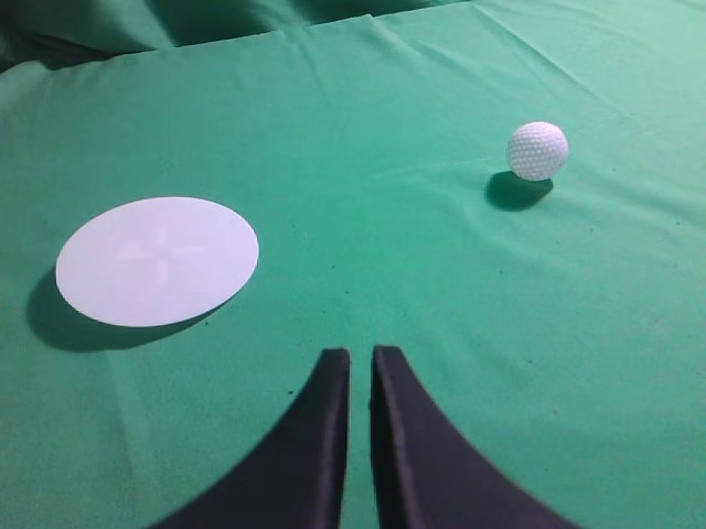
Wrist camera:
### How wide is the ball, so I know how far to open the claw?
Roughly 1.5 in.

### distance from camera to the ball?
Roughly 14.0 in.

